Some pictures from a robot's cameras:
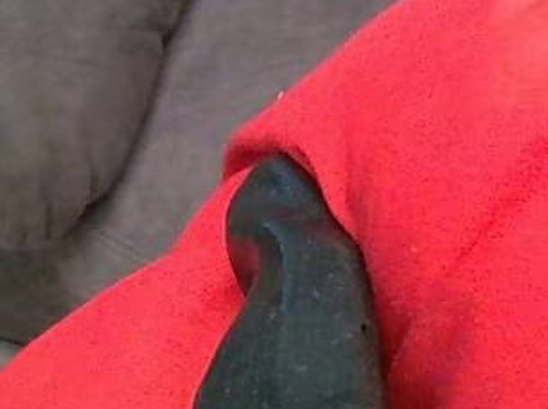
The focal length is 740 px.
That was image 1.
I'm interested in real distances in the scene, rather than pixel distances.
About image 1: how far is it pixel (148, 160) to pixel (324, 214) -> 32 cm
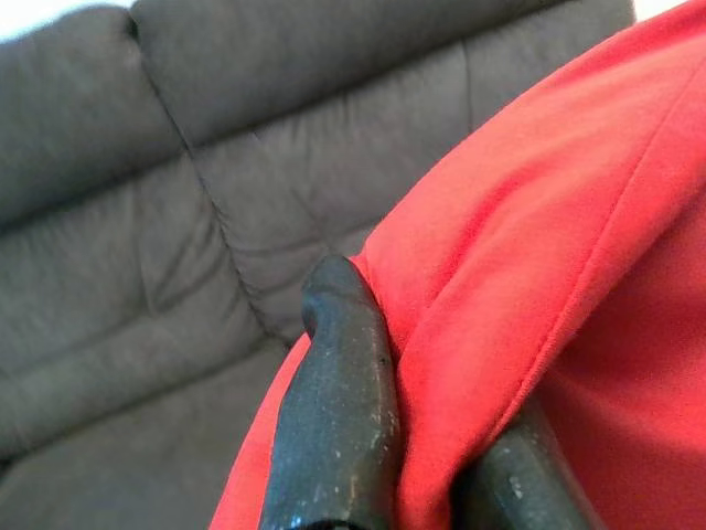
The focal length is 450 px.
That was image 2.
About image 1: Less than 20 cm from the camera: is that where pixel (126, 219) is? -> nope
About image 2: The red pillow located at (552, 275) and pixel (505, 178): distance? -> 2 cm
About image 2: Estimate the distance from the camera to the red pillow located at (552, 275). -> 6 cm
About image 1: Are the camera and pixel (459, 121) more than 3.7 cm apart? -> yep
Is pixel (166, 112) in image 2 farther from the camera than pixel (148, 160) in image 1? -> yep
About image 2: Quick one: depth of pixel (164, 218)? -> 63 cm
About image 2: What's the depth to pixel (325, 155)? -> 62 cm
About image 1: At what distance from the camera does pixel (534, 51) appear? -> 7 cm
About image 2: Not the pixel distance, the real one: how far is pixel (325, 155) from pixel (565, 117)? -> 56 cm
